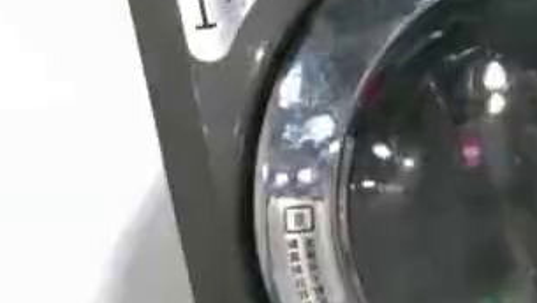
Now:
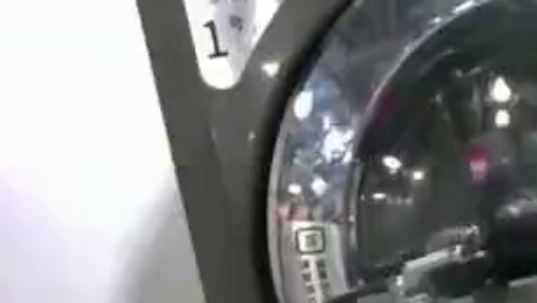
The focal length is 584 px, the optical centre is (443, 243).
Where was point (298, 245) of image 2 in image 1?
[286, 224]
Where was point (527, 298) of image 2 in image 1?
[517, 288]
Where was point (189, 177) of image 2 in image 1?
[174, 156]
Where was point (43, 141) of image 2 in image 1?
[29, 125]
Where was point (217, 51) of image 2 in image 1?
[205, 23]
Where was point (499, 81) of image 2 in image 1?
[492, 67]
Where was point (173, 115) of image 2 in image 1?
[158, 88]
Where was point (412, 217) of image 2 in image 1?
[403, 204]
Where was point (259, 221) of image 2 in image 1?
[246, 205]
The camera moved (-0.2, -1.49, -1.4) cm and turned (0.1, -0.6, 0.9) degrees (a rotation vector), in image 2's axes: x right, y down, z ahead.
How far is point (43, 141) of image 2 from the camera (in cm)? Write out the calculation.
Same point in image 1: (29, 125)
Lens distortion: too large to triangulate
Depth ≈ 122.3 cm
